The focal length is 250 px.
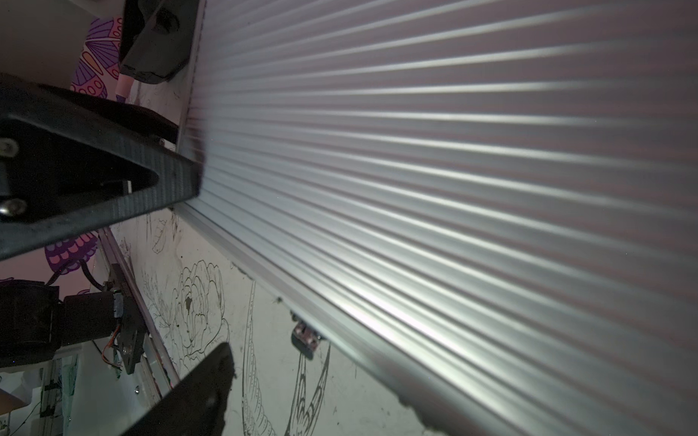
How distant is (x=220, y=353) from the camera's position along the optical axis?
3.46 inches

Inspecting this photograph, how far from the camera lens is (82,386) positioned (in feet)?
1.812

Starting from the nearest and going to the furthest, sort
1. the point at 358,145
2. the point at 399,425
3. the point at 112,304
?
1. the point at 358,145
2. the point at 399,425
3. the point at 112,304

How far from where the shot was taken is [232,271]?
21.1cm

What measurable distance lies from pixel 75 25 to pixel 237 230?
144 millimetres

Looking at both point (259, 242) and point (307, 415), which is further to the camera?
point (307, 415)

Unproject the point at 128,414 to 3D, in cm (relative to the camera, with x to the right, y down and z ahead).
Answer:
(-30.6, 25.4, 34.7)

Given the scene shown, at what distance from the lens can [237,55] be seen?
10.2 centimetres

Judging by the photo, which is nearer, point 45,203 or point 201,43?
point 45,203

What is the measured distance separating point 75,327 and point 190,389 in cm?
43.0

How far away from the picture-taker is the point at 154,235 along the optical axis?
343 millimetres

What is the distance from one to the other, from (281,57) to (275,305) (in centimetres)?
14.2

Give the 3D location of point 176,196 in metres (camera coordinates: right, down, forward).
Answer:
(-0.076, -0.009, 0.109)

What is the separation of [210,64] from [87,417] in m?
0.753

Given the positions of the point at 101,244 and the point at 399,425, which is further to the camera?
the point at 101,244

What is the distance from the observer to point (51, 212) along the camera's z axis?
0.103m

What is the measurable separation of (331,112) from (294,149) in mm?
16

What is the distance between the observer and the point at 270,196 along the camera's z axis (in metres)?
0.084

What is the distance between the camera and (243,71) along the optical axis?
0.325ft

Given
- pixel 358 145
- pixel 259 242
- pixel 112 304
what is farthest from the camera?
pixel 112 304

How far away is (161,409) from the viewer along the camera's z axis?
6.6 cm

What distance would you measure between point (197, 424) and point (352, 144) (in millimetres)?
91

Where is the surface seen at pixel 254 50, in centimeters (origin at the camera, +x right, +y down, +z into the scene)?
(-3.7, -6.0, 9.5)
